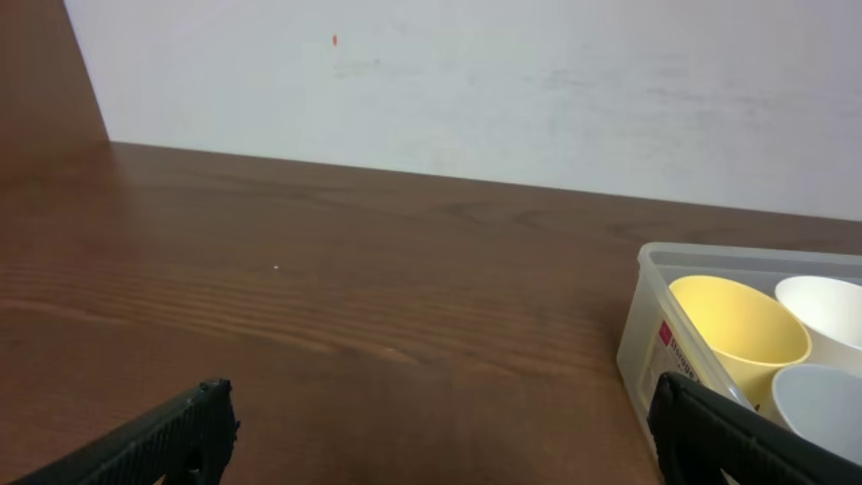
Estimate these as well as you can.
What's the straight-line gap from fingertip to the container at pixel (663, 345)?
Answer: About 8 inches from the container at pixel (663, 345).
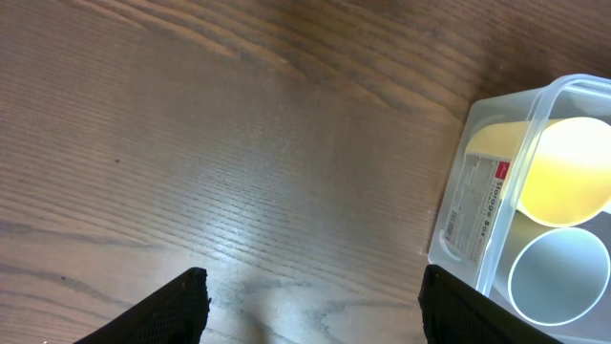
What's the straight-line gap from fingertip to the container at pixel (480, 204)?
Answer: About 7 inches from the container at pixel (480, 204).
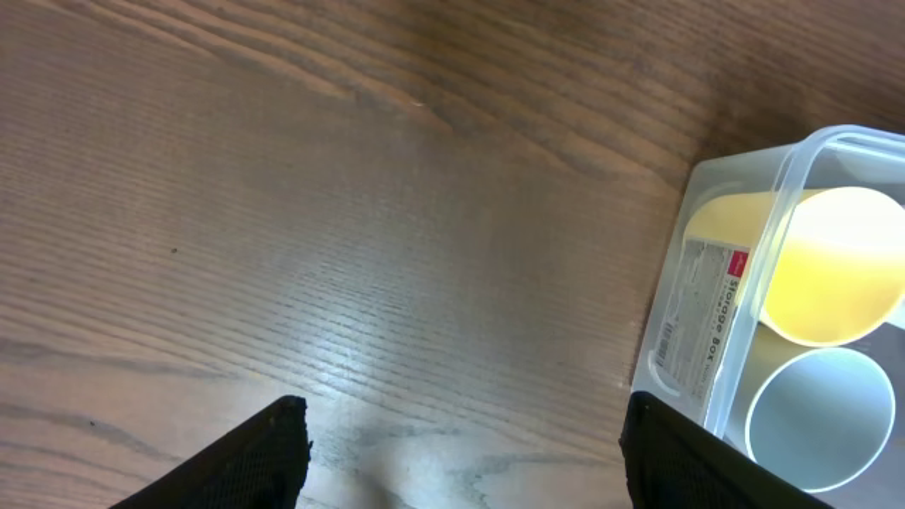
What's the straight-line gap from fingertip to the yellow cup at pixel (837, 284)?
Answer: About 9 inches from the yellow cup at pixel (837, 284).
